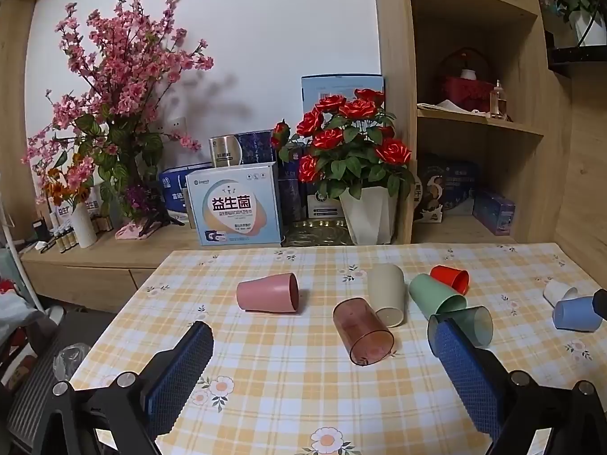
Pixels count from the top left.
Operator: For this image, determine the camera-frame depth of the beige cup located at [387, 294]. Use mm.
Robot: 451 millimetres.
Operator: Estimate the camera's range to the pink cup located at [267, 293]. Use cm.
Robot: 47.2 centimetres.
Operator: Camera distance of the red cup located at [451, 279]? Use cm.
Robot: 47.7 centimetres.
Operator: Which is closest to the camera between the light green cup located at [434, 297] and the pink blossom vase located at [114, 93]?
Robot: The light green cup.
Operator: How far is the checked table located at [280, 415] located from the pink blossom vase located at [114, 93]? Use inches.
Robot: 42.9 inches.
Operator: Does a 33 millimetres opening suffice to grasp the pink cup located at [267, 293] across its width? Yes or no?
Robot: No.
